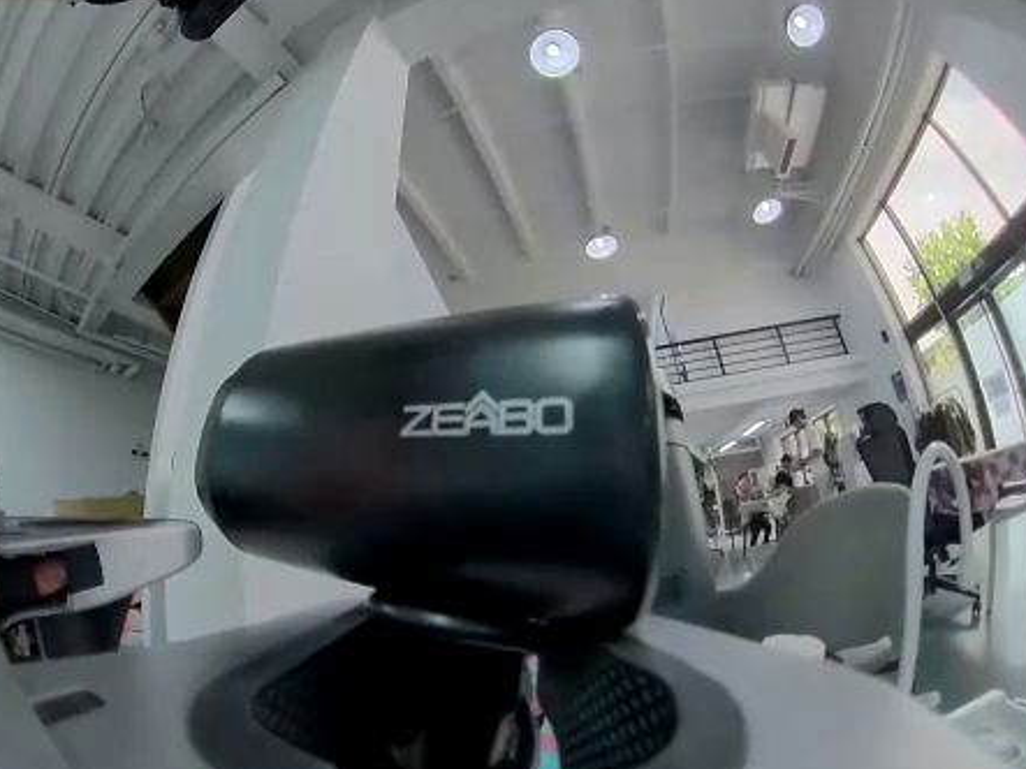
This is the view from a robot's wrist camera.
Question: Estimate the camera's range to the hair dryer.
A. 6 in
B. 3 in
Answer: B

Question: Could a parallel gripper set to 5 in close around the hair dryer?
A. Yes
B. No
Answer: A

